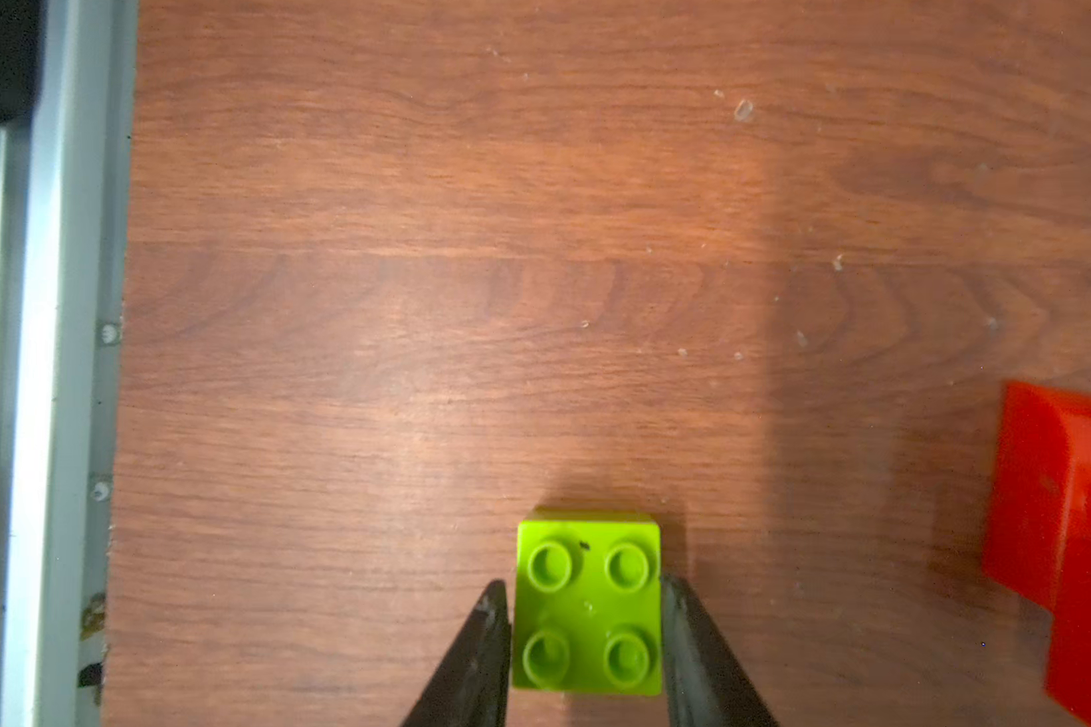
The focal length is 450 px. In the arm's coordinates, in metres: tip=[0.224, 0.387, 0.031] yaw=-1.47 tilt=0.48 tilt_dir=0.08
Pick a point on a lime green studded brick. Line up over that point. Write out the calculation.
Lime green studded brick: at (589, 557)
Spot straight below the gripper: (594, 607)
Error right in the image ≈ -0.002 m
Error up in the image ≈ 0.009 m
Image right, in the arm's axes = (cos(yaw), sin(yaw)) = (cos(-1.47), sin(-1.47)) = (0.101, -0.995)
Image up, in the arm's axes = (-sin(yaw), cos(yaw)) = (0.995, 0.101)
Move = error right * image right + error up * image up = -0.002 * (0.101, -0.995) + 0.009 * (0.995, 0.101) = (0.009, 0.003) m
Target = tip + move = (0.224, 0.387) + (0.009, 0.003) = (0.233, 0.390) m
Length of the move = sqrt(0.009^2 + 0.003^2) = 0.009 m
Lined up already (within 0.02 m)? 0.009 < 0.02, so yes
